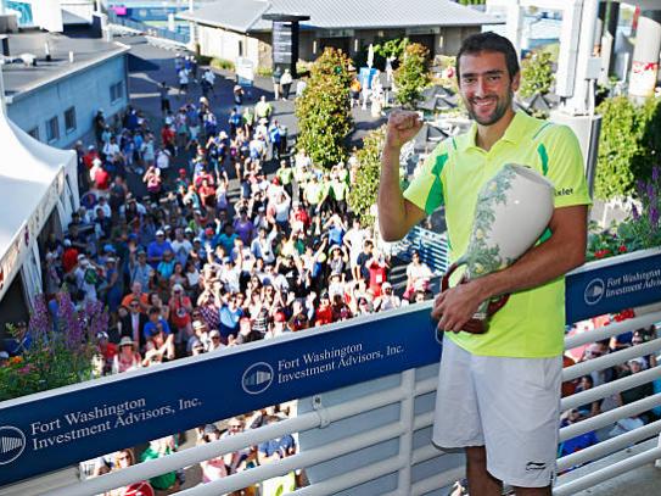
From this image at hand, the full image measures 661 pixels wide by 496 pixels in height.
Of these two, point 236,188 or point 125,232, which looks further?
point 236,188

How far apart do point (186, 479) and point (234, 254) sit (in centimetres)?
577

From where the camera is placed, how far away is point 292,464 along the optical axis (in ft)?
9.32

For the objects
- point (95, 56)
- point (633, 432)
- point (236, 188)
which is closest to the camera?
point (633, 432)

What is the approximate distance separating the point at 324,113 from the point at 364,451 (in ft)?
61.4

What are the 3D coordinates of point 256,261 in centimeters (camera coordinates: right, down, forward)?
(-119, 22, 1273)

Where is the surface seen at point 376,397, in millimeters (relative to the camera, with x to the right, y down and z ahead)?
(177, 572, 3023)

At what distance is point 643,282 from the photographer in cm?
366

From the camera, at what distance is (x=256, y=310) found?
1069 centimetres

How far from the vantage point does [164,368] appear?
8.11ft

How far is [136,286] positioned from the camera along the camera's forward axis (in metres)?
11.2

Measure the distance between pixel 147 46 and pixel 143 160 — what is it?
1484 inches

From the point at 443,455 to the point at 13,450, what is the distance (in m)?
1.79

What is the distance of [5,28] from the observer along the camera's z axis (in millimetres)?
31142

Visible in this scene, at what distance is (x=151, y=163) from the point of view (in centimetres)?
2240

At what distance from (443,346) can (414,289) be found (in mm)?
9250

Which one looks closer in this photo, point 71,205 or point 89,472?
point 89,472

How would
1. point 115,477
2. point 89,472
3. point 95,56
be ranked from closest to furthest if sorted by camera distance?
point 115,477
point 89,472
point 95,56

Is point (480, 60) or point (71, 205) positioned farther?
point (71, 205)

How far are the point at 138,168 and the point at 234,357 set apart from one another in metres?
21.1

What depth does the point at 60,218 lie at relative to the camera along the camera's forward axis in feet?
49.0

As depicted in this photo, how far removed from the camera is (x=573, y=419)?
5927 millimetres

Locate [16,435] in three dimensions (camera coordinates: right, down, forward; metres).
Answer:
(-0.88, 0.52, 2.23)
